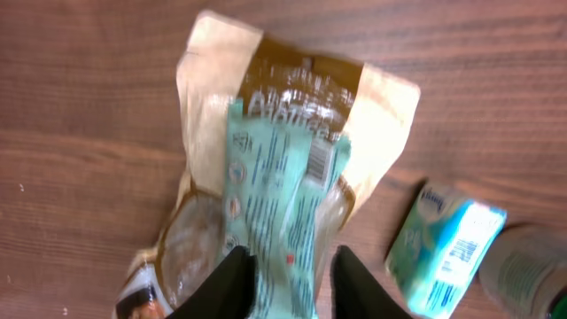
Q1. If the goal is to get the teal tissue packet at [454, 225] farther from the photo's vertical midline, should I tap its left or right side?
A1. left

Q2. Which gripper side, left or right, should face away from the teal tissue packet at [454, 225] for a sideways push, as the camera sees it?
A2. left

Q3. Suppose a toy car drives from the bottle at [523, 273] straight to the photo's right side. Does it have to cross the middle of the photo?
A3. no

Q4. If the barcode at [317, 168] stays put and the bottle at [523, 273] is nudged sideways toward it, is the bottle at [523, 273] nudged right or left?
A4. left

